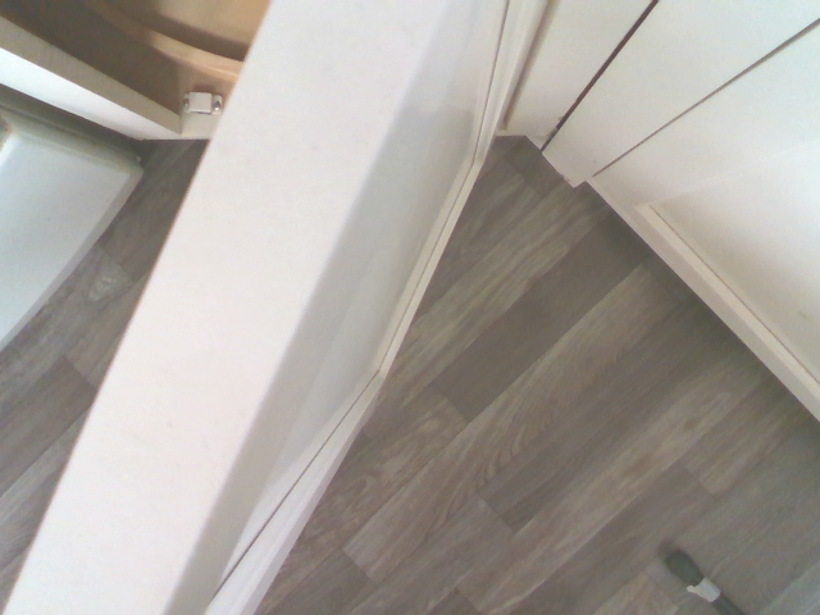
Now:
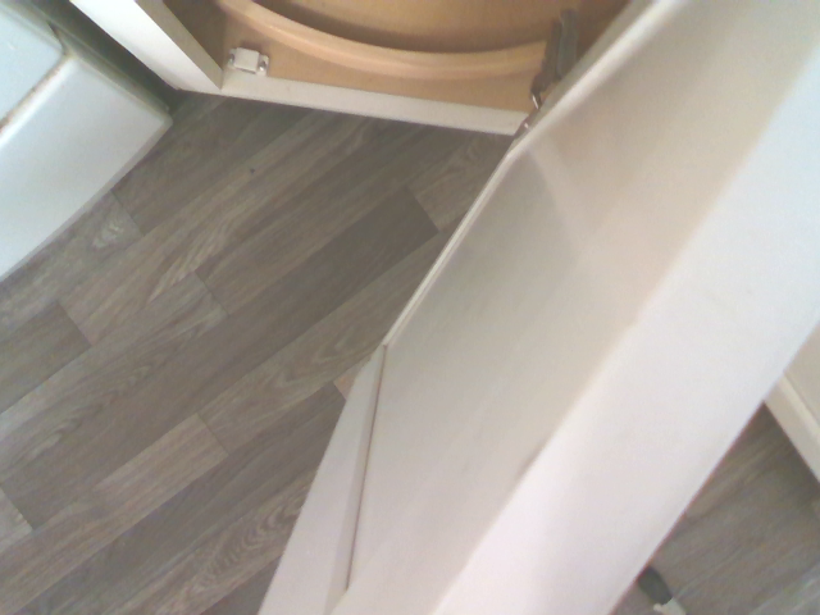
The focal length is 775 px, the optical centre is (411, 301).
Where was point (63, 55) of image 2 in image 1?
[5, 132]
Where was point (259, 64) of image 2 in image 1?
[213, 105]
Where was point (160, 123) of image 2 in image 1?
[127, 176]
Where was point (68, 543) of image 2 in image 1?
hidden
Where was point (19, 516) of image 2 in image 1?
hidden
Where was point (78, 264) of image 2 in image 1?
[79, 319]
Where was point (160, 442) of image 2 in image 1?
hidden
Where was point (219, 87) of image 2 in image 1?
[179, 132]
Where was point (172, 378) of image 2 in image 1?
hidden
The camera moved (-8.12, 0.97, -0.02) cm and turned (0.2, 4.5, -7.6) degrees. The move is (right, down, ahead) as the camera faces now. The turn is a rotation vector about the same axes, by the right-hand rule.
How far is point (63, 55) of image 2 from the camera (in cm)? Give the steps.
In image 1: (5, 132)
Lens distortion: small
With the camera's turn undone = (5, 132) rotated by (-0.2, -4.5, 7.6) degrees = (-48, 69)
Shift in x = -48 - 63 = -111 px
Pixels from centre = -48 - 411 = -459 px
Depth = (focal length * move right - pixels from centre * move ahead) / shift = (775 * (-8.12) - (-459) * (-0.02)) / (-111) = (-6293 - 9.18) / (-111) = -6302.18 / (-111) = 56.8 cm
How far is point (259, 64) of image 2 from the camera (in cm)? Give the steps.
In image 1: (213, 105)
Lens distortion: small
With the camera's turn undone = (213, 105) rotated by (-0.2, -4.5, 7.6) degrees = (176, 74)
Shift in x = 176 - 259 = -83 px
Pixels from centre = 176 - 411 = -235 px
Depth = (focal length * move right - pixels from centre * move ahead) / shift = (775 * (-8.12) - (-235) * (-0.02)) / (-83) = (-6293 - 4.7) / (-83) = -6297.7 / (-83) = 75.9 cm
